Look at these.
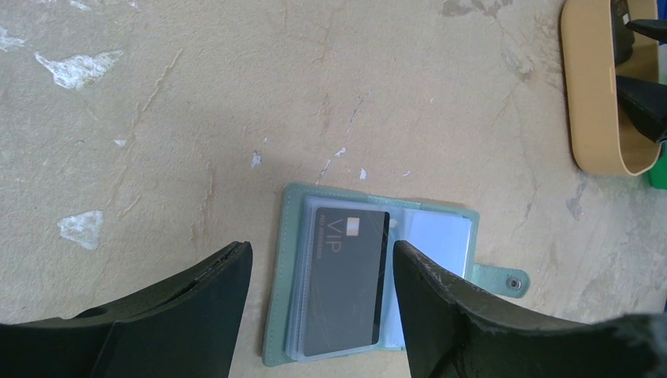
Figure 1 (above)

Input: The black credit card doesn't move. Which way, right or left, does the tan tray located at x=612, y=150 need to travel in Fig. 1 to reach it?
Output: left
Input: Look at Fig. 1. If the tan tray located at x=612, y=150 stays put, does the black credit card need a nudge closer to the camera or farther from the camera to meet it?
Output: farther
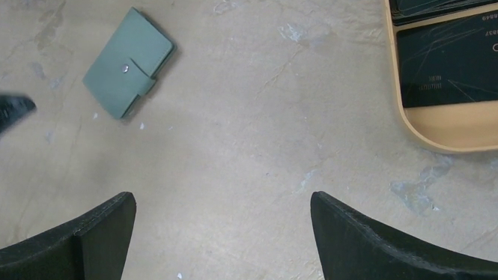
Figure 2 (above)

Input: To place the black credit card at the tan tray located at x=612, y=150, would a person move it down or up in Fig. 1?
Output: up
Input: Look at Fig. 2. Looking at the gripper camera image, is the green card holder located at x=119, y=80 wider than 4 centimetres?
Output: yes
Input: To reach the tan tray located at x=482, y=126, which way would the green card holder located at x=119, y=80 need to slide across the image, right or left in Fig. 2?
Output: right
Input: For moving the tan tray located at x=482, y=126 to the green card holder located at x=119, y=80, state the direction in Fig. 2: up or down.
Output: up
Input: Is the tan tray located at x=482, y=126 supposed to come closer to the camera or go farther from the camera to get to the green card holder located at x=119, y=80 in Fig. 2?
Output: farther
